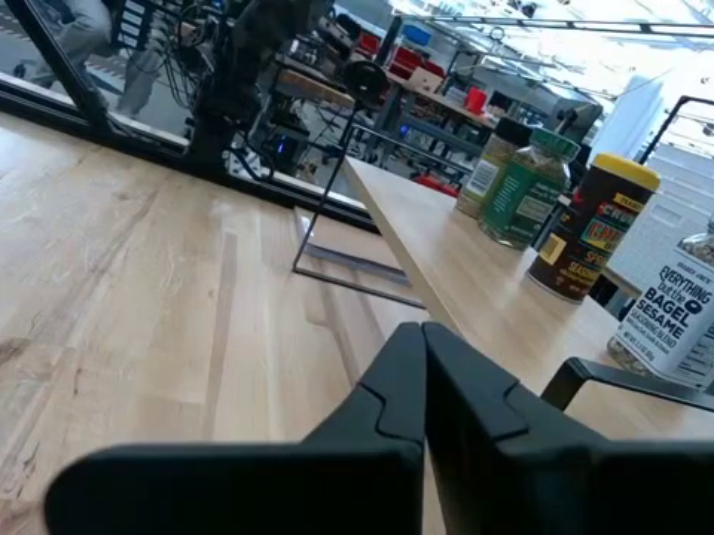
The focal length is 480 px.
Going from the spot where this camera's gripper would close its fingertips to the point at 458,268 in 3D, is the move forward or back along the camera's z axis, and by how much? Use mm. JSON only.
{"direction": "forward", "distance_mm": 210}

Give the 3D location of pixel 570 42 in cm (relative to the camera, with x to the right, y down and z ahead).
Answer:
(211.7, -223.3, 467.8)

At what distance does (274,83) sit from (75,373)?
1.604 feet

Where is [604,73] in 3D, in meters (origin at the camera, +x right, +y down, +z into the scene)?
(2.432, -1.905, 4.624)

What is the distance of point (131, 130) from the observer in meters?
0.705

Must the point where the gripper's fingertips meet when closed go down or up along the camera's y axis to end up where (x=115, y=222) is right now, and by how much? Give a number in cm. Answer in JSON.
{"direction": "up", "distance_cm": 6.4}

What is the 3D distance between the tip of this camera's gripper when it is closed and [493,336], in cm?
14.4

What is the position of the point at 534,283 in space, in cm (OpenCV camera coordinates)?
(13.7, 1.2, 36.6)

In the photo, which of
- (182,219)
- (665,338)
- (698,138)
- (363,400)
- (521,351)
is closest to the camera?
(363,400)

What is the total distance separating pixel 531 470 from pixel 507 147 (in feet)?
1.560

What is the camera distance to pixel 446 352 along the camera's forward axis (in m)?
0.086

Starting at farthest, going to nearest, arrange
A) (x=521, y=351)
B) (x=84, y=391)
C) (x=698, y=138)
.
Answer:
1. (x=698, y=138)
2. (x=84, y=391)
3. (x=521, y=351)

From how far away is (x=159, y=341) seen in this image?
0.369m

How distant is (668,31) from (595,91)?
0.756m

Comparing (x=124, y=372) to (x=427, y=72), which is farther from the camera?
(x=427, y=72)

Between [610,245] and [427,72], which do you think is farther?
[427,72]

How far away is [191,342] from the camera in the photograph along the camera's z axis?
385 millimetres

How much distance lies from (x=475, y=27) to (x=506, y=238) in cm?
512.8

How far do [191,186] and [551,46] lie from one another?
5.058 m

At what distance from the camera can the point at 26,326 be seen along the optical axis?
1.077 ft

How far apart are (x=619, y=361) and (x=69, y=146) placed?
662 mm

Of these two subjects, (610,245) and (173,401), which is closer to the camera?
(173,401)

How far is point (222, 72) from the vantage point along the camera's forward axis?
65.3 centimetres

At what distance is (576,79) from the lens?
470.9cm

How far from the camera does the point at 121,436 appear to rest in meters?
0.283

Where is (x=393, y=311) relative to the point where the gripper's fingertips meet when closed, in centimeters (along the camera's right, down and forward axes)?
(3.1, 3.6, 48.1)

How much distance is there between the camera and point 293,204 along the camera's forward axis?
774mm
